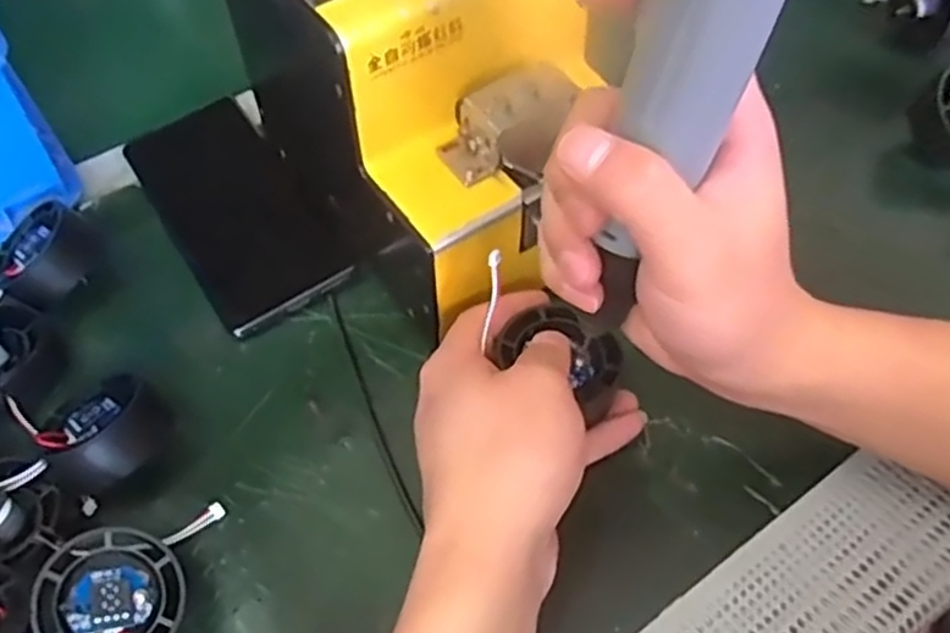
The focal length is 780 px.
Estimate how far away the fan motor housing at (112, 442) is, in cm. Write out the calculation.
Edge pixels: (48, 475), (161, 399)
Actual size ≈ 6.0 cm
Size in pixels = √((161 - 48)² + (475 - 399)²) = 136 px
Depth = focal length · actual size / size in pixels = 780 · 6.0 / 136 = 34.4 cm
